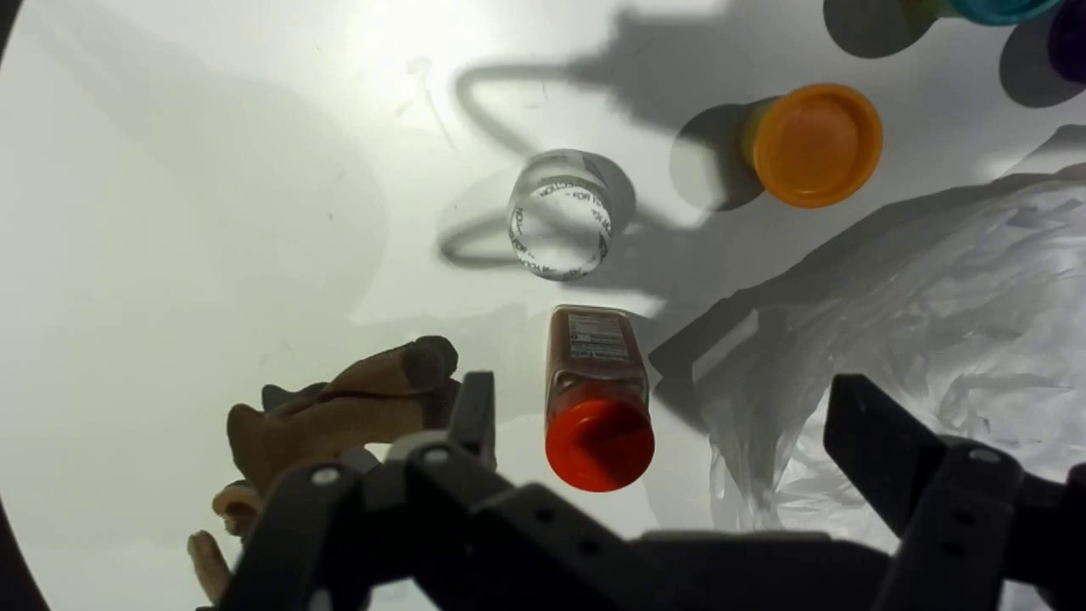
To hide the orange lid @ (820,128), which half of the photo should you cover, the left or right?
right
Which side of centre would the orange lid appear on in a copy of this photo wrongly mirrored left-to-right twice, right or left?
right
